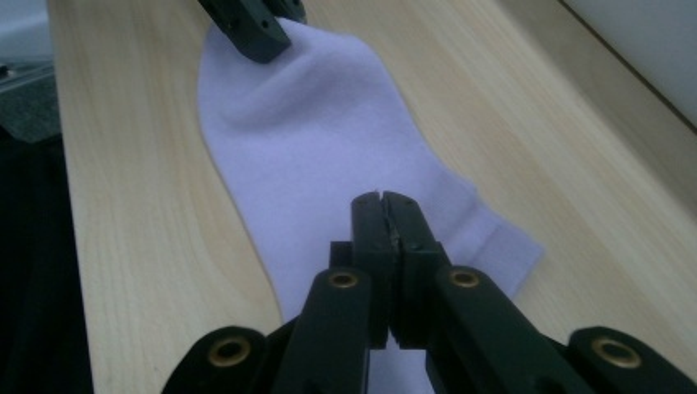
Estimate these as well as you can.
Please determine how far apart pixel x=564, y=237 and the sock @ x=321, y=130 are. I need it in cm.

11.0 centimetres.

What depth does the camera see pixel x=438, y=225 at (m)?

0.142 metres.

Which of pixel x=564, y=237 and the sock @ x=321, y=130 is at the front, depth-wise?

Pixel x=564, y=237.

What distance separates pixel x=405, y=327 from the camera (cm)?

7.3 centimetres.

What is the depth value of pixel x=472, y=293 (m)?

0.061 metres.

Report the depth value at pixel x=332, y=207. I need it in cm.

14.8 centimetres.

